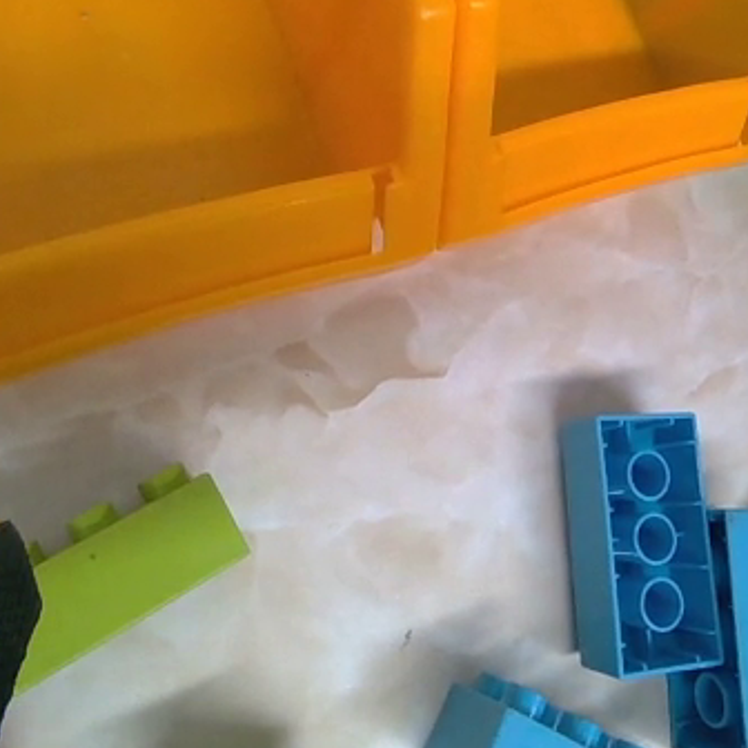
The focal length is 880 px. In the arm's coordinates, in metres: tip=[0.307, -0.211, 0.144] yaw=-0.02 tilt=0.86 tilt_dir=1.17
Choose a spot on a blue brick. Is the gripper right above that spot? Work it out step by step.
Blue brick: at (640, 559)
Going straight down, the gripper lands at: (235, 555)
Gap right in the picture ≈ 0.099 m
Gap up in the picture ≈ 0.000 m
Picture right, in the arm's axes = (cos(yaw), sin(yaw)) = (cos(-0.02), sin(-0.02)) = (1.000, -0.020)
Picture up, in the arm's axes = (-sin(yaw), cos(yaw)) = (0.020, 1.000)
Move = gap right × picture right + gap up × picture up = 0.099 × (1.000, -0.020) + 0.000 × (0.020, 1.000) = (0.099, -0.002) m
New position = tip + move = (0.307, -0.211) + (0.099, -0.002) = (0.406, -0.213) m
Length of the move = √(0.099² + (-0.002)²) = 0.099 m
Lined up (within 0.02 m)? 0.099 ≥ 0.02, so no
